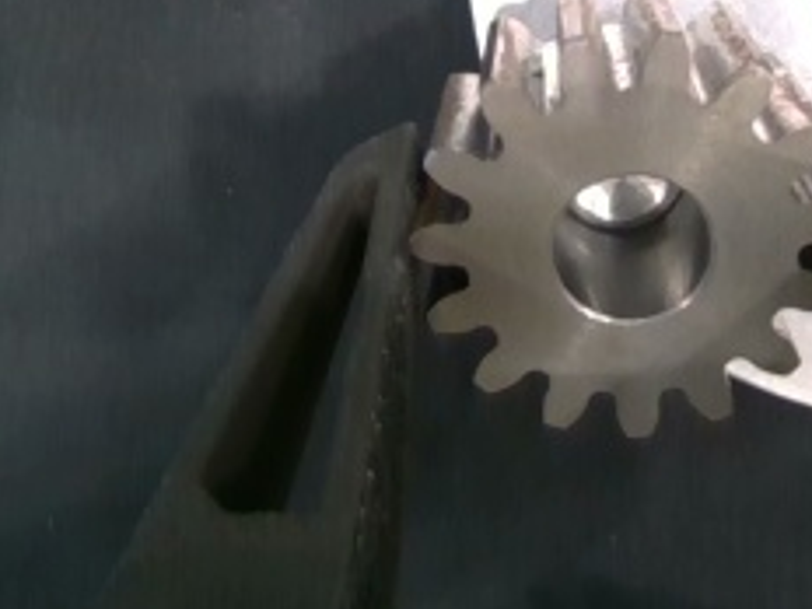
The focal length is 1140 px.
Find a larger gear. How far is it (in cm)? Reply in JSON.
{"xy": [628, 141], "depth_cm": 10.5}
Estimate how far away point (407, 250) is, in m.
0.11
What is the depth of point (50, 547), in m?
0.19
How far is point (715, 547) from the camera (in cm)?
18.3
